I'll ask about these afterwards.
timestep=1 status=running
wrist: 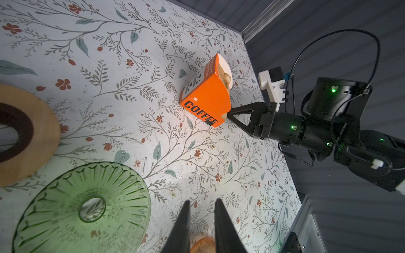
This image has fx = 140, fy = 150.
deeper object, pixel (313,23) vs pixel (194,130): pixel (313,23)
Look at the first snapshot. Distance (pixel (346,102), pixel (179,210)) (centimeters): 32.3
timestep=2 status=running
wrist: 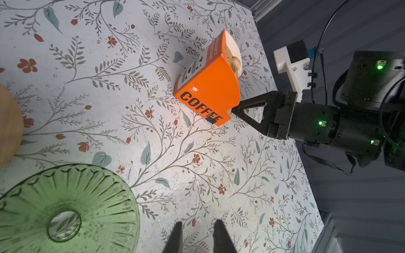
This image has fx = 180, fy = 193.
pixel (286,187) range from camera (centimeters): 47.1
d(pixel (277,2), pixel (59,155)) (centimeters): 75.2
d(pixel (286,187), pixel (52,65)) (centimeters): 52.7
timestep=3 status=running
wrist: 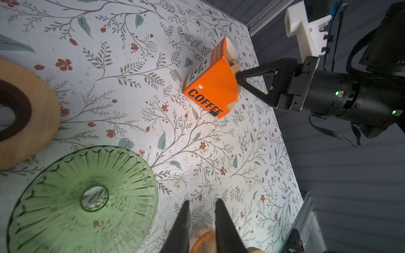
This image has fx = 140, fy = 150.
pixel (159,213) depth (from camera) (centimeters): 21.8
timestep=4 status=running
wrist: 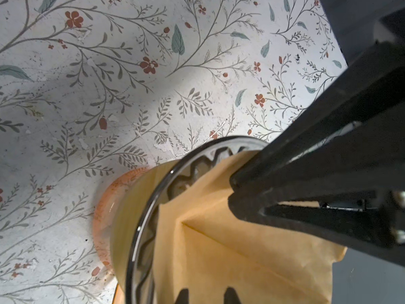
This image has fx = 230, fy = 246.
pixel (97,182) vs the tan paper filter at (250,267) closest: tan paper filter at (250,267)
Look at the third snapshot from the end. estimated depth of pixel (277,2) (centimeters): 63.6
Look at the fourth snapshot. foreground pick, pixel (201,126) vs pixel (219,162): pixel (219,162)
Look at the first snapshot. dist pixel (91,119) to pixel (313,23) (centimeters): 71.9
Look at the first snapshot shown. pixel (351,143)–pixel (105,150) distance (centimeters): 38.5
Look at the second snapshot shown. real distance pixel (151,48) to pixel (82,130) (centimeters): 17.3
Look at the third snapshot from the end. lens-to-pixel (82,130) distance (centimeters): 20.8
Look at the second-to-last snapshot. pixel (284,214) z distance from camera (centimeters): 44.1
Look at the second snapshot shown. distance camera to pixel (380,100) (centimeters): 21.4
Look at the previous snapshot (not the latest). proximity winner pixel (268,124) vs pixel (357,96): pixel (357,96)
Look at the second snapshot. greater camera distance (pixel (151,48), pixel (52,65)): pixel (151,48)
